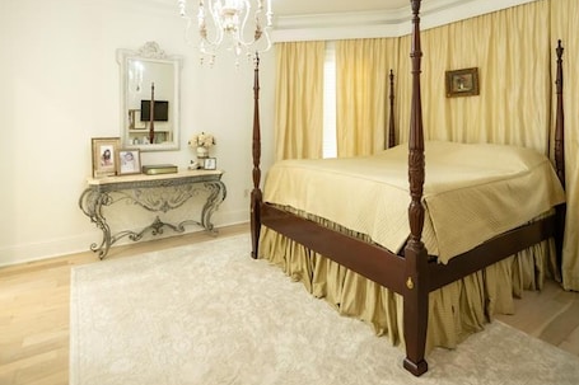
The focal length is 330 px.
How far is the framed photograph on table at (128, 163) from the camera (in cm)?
341.2
